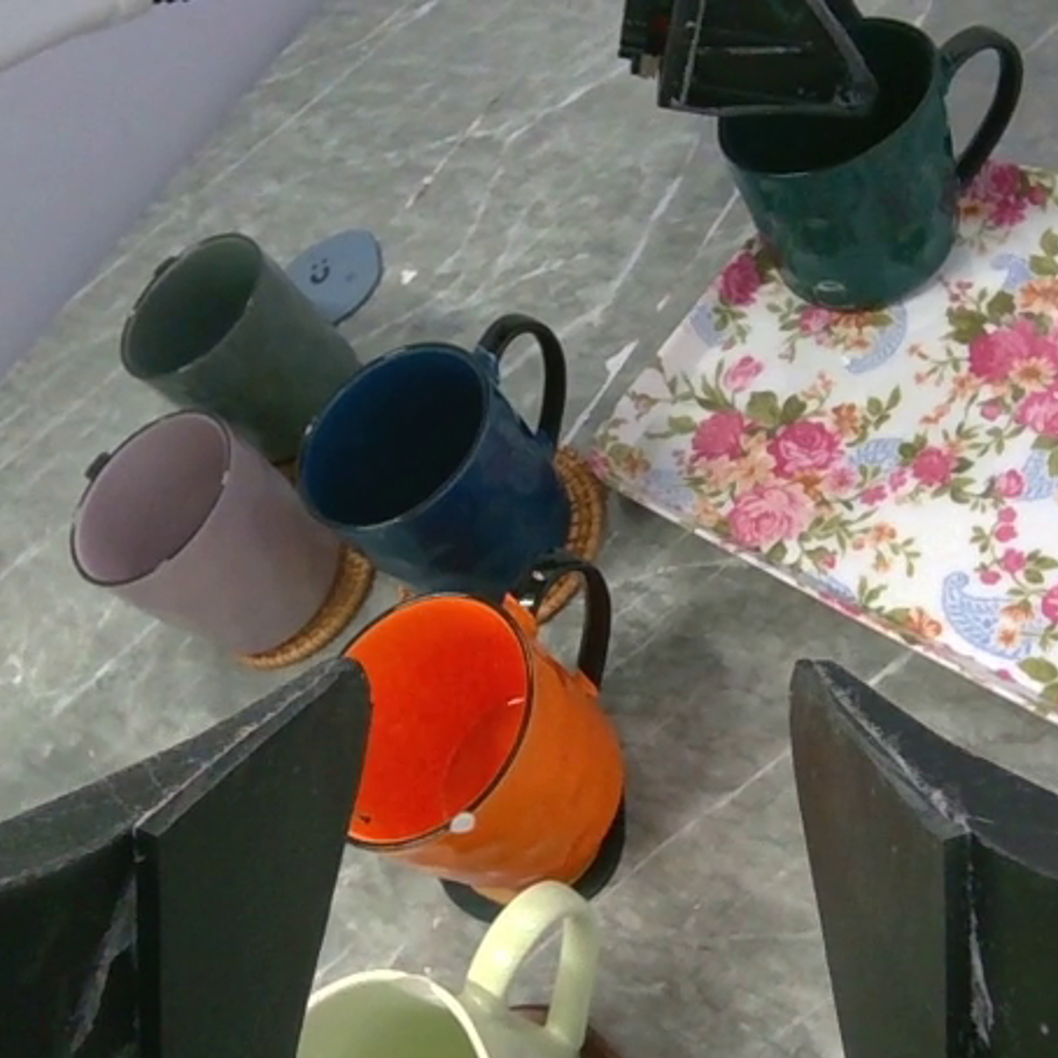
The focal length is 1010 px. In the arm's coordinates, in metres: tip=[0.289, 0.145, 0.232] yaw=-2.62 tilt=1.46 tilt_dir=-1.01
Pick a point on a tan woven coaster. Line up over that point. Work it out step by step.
Tan woven coaster: at (581, 483)
Spot straight below the gripper: (872, 964)
Offset right in the image ≈ -0.100 m
Offset up in the image ≈ 0.213 m
Image right, in the arm's axes = (cos(yaw), sin(yaw)) = (cos(-2.62), sin(-2.62)) = (-0.867, -0.498)
Image up, in the arm's axes = (-sin(yaw), cos(yaw)) = (0.498, -0.867)
Move = offset right * image right + offset up * image up = -0.100 * (-0.867, -0.498) + 0.213 * (0.498, -0.867) = (0.193, -0.135) m
Target = tip + move = (0.289, 0.145) + (0.193, -0.135) = (0.482, 0.010) m
Distance to move = sqrt(0.193^2 + (-0.135)^2) = 0.236 m
Lined up already (within 0.02 m)? 0.236 >= 0.02, so no
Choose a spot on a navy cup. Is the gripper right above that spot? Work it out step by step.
Navy cup: at (485, 518)
Spot straight below the gripper: (872, 964)
Offset right in the image ≈ -0.115 m
Offset up in the image ≈ 0.163 m
Image right, in the arm's axes = (cos(yaw), sin(yaw)) = (cos(-2.62), sin(-2.62)) = (-0.867, -0.498)
Image up, in the arm's axes = (-sin(yaw), cos(yaw)) = (0.498, -0.867)
Move = offset right * image right + offset up * image up = -0.115 * (-0.867, -0.498) + 0.163 * (0.498, -0.867) = (0.181, -0.084) m
Target = tip + move = (0.289, 0.145) + (0.181, -0.084) = (0.470, 0.061) m
Distance to move = sqrt(0.181^2 + (-0.084)^2) = 0.200 m
Lined up (within 0.02 m)? 0.200 >= 0.02, so no
